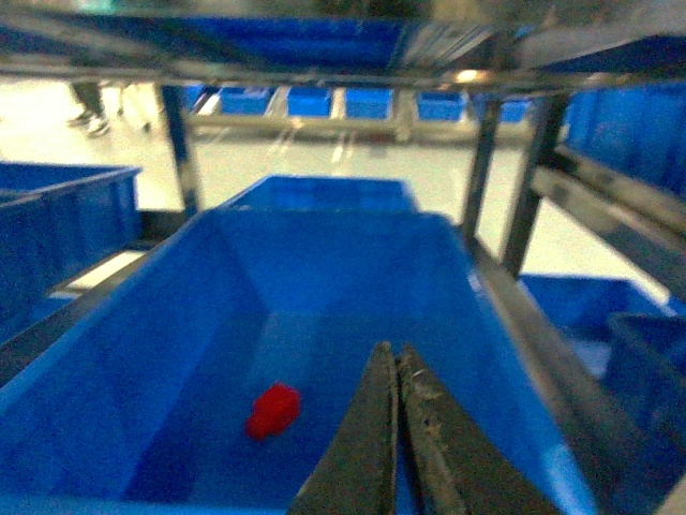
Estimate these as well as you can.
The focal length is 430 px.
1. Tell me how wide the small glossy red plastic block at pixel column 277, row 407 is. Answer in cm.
roughly 4.3 centimeters
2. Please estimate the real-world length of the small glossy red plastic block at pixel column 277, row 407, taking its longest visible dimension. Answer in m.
It's 0.063 meters long.
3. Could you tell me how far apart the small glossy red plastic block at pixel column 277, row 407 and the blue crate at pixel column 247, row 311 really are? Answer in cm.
Somewhere around 22.6 centimeters.
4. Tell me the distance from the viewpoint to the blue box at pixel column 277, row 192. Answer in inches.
Approximately 39.4 inches.
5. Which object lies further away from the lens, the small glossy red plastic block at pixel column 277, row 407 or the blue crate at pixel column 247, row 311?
The blue crate is further away.
